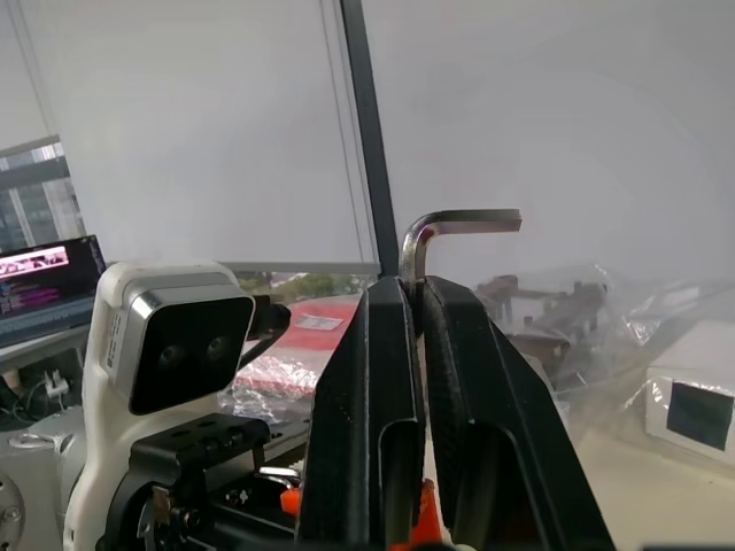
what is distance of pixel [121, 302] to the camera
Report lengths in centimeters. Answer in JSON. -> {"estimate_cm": 13.5}
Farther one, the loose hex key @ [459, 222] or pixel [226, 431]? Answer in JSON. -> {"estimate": "pixel [226, 431]"}
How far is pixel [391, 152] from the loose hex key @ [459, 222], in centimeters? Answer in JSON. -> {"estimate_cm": 75.3}
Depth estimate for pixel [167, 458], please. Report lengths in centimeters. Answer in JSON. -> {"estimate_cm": 13.4}
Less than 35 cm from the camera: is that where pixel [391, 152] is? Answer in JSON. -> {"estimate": false}
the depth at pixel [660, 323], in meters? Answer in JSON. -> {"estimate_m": 0.395}
